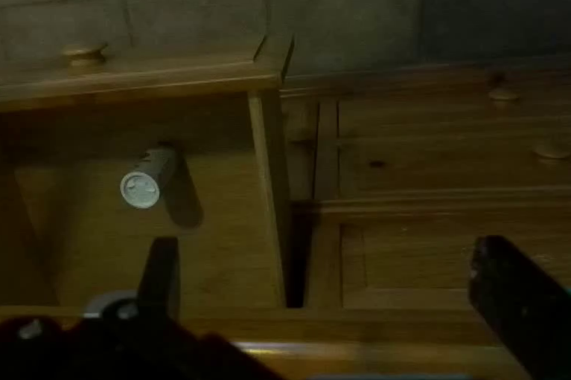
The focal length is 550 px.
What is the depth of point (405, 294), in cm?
49.9
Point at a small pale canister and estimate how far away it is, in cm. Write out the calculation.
Position in the image: (147, 178)
Opposite edges: (128, 202), (174, 150)
Size in pixels = sqrt((174 - 128)**2 + (202 - 150)**2) = 69 px
Actual size ~ 7.3 cm
Depth = focal length * actual size / size in pixels = 550 * 7.3 / 69 = 58.2 cm
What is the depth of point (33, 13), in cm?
118.5
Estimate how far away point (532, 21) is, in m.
1.038
